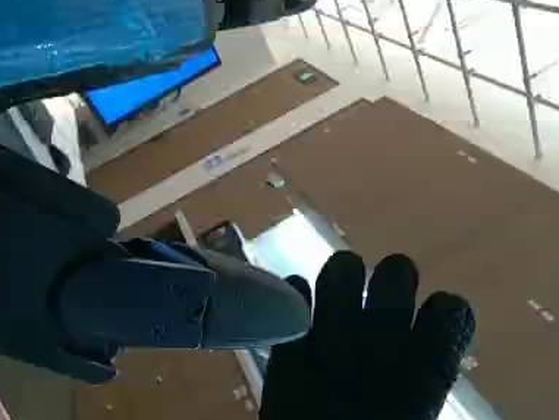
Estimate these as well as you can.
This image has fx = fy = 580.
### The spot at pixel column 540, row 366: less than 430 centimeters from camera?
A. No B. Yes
B. Yes

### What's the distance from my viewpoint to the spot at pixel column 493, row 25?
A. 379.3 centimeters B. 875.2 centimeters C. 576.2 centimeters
A. 379.3 centimeters

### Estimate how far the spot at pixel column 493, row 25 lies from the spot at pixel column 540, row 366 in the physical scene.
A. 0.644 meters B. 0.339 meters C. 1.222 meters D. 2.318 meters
D. 2.318 meters

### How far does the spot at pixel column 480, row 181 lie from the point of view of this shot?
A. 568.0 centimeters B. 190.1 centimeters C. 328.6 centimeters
C. 328.6 centimeters

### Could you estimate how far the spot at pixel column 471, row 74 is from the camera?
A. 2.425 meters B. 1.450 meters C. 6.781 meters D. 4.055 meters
D. 4.055 meters

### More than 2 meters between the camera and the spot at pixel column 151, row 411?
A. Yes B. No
A. Yes

